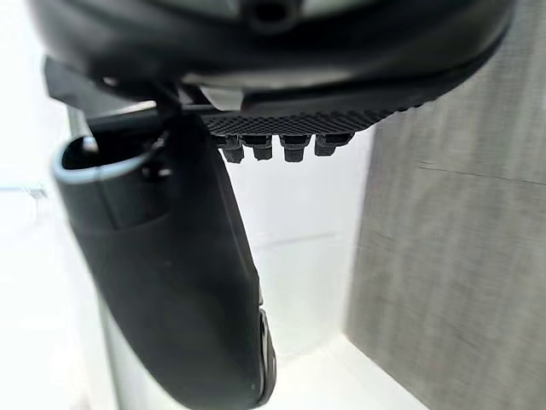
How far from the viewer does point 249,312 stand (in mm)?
69

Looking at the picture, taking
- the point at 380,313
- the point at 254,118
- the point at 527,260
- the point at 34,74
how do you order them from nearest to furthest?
the point at 254,118
the point at 34,74
the point at 527,260
the point at 380,313

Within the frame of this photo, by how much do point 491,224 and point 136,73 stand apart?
720 millimetres

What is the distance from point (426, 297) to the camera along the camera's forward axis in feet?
2.317

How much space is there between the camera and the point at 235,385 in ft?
0.228

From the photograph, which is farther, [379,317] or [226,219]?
[379,317]

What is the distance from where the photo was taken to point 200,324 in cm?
6.0

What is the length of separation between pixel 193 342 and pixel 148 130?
4.9 centimetres

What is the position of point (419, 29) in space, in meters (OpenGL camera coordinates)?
(0.023, 0.030, -0.043)

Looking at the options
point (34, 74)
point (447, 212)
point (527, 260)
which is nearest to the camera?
point (34, 74)

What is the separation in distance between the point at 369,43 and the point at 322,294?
864mm

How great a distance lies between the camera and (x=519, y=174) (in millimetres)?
520

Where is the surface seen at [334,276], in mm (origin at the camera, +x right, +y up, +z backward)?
(184, -220, -858)

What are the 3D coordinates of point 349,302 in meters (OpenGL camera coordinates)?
(0.255, -0.338, -0.944)

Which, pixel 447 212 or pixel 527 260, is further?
pixel 447 212

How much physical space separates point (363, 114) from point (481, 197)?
0.662 meters

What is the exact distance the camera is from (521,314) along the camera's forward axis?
0.535 metres

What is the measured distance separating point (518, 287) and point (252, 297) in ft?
2.311

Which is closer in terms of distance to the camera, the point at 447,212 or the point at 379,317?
the point at 447,212

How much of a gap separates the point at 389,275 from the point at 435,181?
31.5 cm

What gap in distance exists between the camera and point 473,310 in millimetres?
612

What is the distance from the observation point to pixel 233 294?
63 mm

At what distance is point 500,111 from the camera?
1.751 feet
